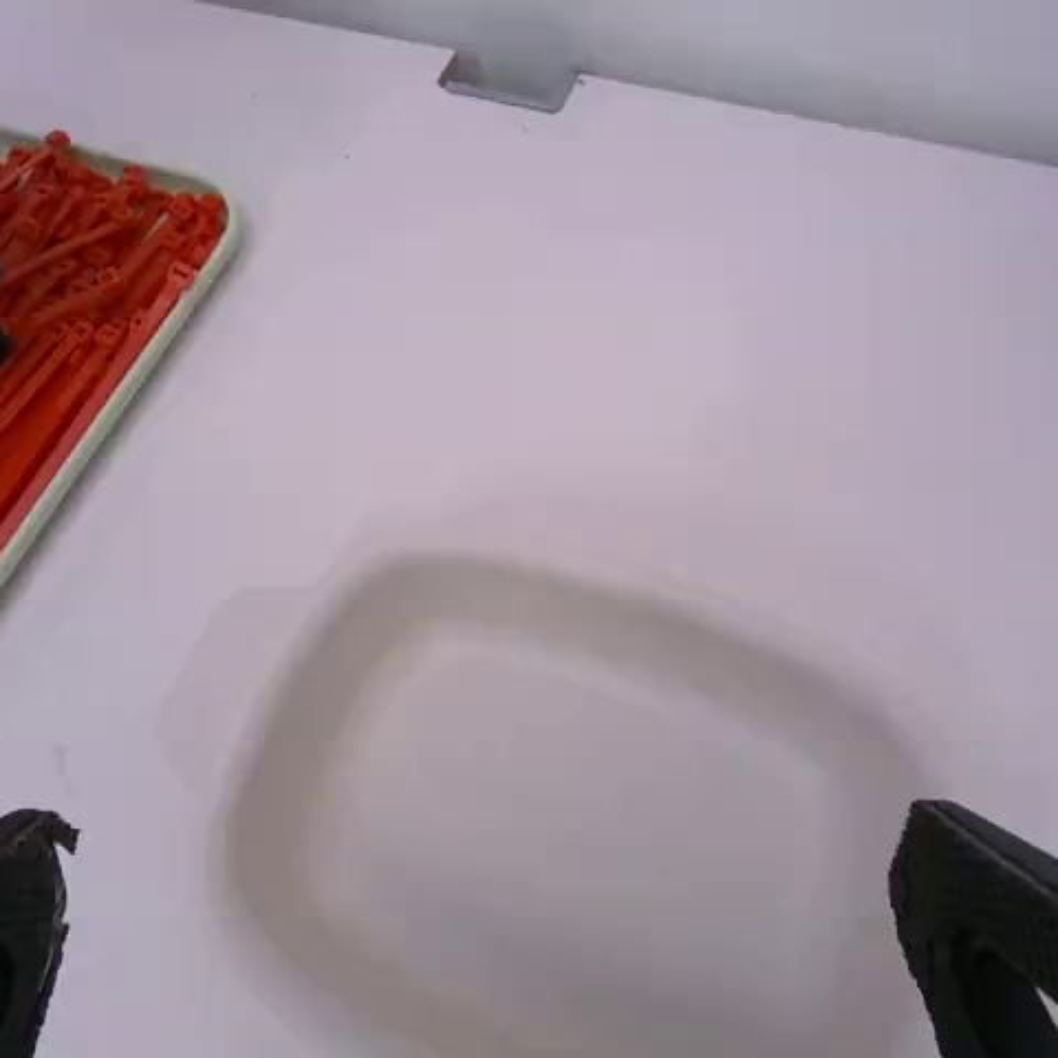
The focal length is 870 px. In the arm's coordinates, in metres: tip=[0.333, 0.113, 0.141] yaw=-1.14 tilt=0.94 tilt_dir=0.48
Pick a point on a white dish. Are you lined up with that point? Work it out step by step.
White dish: at (567, 814)
Going straight down, the gripper lands at: (532, 941)
Error right in the image ≈ 0.012 m
Error up in the image ≈ 0.035 m
Image right, in the arm's axes = (cos(yaw), sin(yaw)) = (cos(-1.14), sin(-1.14)) = (0.418, -0.909)
Image up, in the arm's axes = (-sin(yaw), cos(yaw)) = (0.909, 0.418)
Move = error right × image right + error up × image up = 0.012 × (0.418, -0.909) + 0.035 × (0.909, 0.418) = (0.037, 0.004) m
New position = tip + move = (0.333, 0.113) + (0.037, 0.004) = (0.370, 0.117) m
Distance to move = √(0.037² + 0.004²) = 0.037 m
Lined up (within 0.02 m)? 0.037 ≥ 0.02, so no
